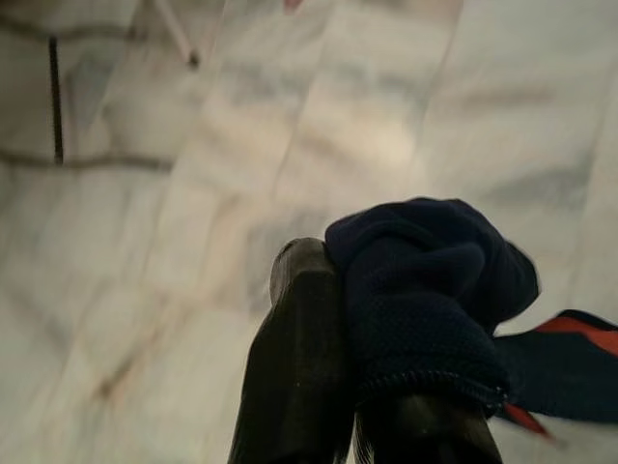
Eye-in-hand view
camera-to-point <71, 447> distance	0.791 metres.
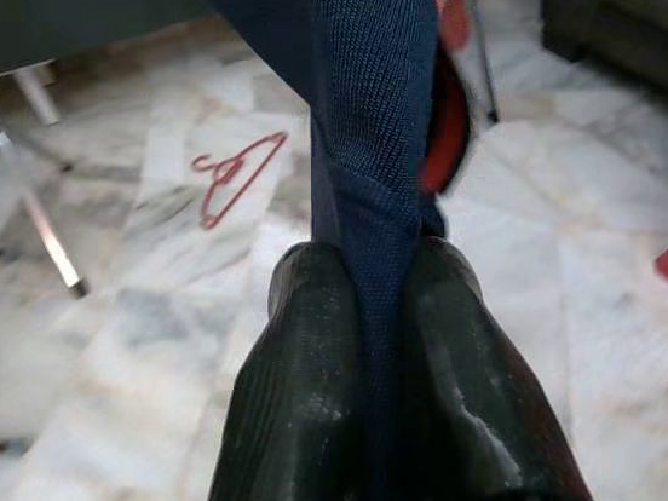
camera-to-navy cloth @ <367, 125> distance	0.074 metres.
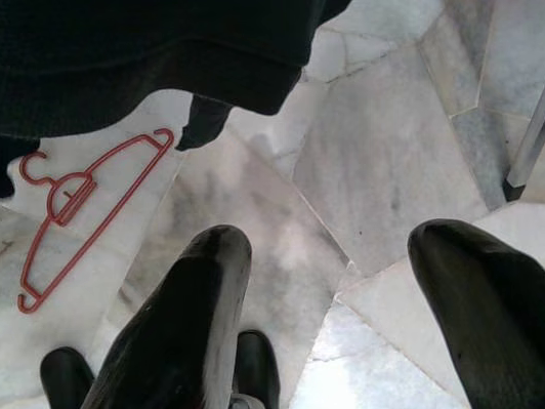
camera-to-marble floor @ <354, 162> distance	0.680 metres.
